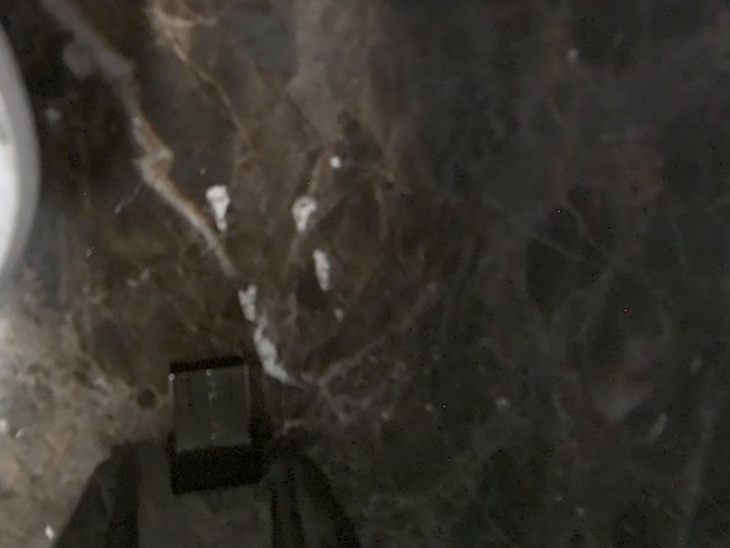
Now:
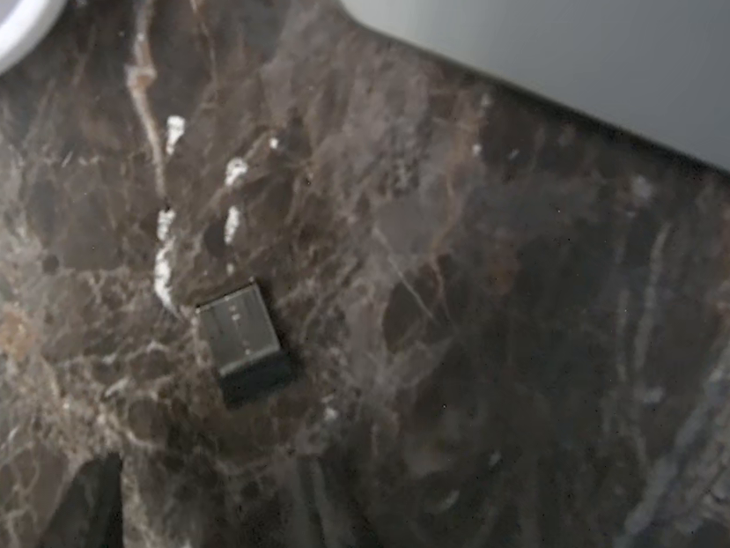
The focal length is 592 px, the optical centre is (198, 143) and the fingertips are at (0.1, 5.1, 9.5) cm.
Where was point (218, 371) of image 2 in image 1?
[367, 416]
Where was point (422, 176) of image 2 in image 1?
[519, 115]
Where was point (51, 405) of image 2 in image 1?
[207, 526]
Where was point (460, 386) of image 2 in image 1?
[634, 312]
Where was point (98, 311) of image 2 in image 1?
[215, 419]
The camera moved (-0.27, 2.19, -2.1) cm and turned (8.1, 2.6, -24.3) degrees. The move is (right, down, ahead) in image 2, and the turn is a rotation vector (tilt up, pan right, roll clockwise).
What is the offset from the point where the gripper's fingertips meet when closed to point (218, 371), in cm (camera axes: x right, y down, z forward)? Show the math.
In image 1: (367, 416)
Lens distortion: small
Corrected for the turn = (367, 416) rotated by (-8.1, -2.6, 24.3) degrees = (197, 566)
Shift in y = 566 - 371 = 195 px
Pixels from centre = 566 - 143 = 423 px
Depth = (focal length · move down - pixels from centre · move ahead) / shift = (592 · 2.19 - 423 · (-2.1)) / 195 = (1296.48 - (-888.3)) / 195 = 2184.78 / 195 = 11.2 cm
Right of the camera ≈ 0.4 cm
Down from the camera ≈ 4.0 cm
From the fingertips = (right, down, depth) - fingertips = (0.4, 4.0, 11.2) - (0.1, 5.1, 9.5) = (0.3, -1.1, 1.7) cm
Between the fingers? no
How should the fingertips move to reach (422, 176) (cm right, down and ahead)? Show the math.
In image 1: (519, 115)
Lens distortion: small
Corrected for the turn = (519, 115) rotated by (-8.1, -2.6, 24.3) degrees = (457, 325)
Shift in y = 325 - 176 = 149 px
Pixels from centre = 325 - 143 = 182 px
Depth = (focal length · move down - pixels from centre · move ahead) / shift = (592 · 2.19 - 182 · (-2.1)) / 149 = (1296.48 - (-382.2)) / 149 = 1678.68 / 149 = 11.3 cm
Right of the camera = (x - centre x) · depth / focal length = (422 - 198) · 11.3 / 592 = 4.3 cm
Down from the camera = (y - centre y) · depth / focal length = (176 - 143) · 11.3 / 592 = 0.6 cm
From the fingertips = (right, down, depth) - fingertips = (4.3, 0.6, 11.3) - (0.1, 5.1, 9.5) = (4.2, -4.5, 1.8) cm
Between the fingers? no
